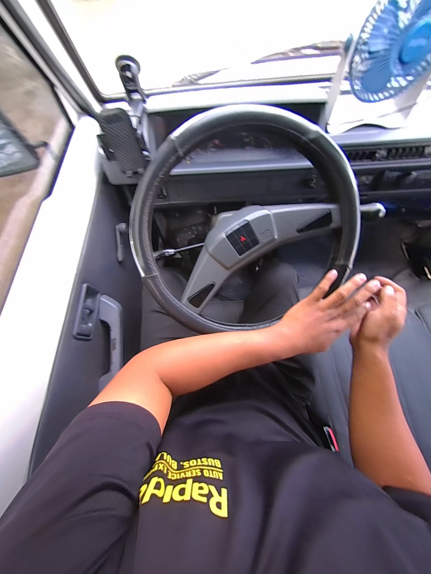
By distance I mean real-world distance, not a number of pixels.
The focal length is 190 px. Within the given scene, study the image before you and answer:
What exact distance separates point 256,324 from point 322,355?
0.961 feet

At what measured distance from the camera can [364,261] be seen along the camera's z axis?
106.3cm

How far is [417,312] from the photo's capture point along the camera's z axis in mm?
632

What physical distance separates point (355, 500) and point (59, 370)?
445mm

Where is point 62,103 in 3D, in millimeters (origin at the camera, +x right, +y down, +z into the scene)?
(-320, -383, 402)

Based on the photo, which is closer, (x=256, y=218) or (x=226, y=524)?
(x=226, y=524)

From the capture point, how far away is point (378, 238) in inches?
40.45

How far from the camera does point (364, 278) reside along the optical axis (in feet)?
1.08

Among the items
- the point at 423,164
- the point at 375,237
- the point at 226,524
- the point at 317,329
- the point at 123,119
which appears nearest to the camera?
the point at 226,524

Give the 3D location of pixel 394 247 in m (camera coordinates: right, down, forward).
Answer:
(0.955, -0.208, 1.028)

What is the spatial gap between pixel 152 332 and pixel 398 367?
66.9 centimetres

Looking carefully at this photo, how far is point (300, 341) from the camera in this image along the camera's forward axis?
12.71 inches

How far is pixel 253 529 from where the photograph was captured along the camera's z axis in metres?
0.16

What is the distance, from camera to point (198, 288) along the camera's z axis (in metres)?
0.38

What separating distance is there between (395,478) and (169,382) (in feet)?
1.24

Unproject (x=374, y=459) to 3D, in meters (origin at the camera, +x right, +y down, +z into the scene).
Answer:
(0.261, 0.283, 0.316)

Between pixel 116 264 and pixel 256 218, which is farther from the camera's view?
pixel 116 264

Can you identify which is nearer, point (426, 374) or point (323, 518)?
point (323, 518)

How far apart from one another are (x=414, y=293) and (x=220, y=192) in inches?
38.70

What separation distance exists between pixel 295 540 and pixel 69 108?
755mm

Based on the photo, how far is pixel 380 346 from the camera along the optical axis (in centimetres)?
34.2

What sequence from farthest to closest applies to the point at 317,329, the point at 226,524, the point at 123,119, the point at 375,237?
1. the point at 375,237
2. the point at 123,119
3. the point at 317,329
4. the point at 226,524

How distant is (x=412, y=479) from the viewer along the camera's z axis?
0.29 m
